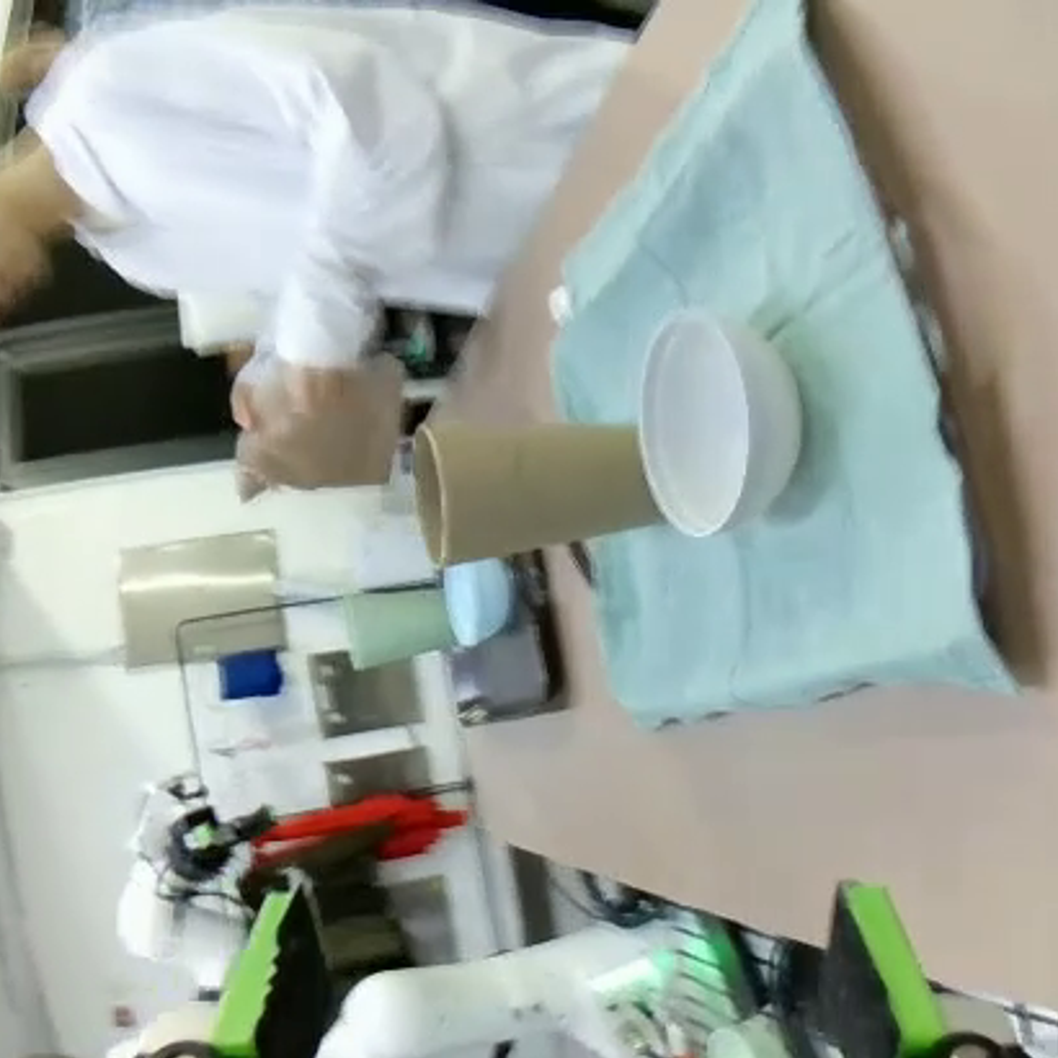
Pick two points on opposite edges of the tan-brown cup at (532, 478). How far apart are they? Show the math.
Real size: about 6.9 cm
Edge pixels: (525, 430), (543, 544)
Size in pixels = sqrt((543 - 525)^2 + (544 - 430)^2) = 115 px
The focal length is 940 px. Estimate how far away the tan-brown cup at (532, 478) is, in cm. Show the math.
Distance from the camera = focal length * real size / size in pixels = 940 * 6.9 / 115 = 56.4 cm
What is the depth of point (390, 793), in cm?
467.5
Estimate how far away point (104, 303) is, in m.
4.546
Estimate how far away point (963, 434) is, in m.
0.357
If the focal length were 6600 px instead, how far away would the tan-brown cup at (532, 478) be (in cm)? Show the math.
Distance from the camera = focal length * real size / size in pixels = 6600 * 6.9 / 115 = 396.0 cm
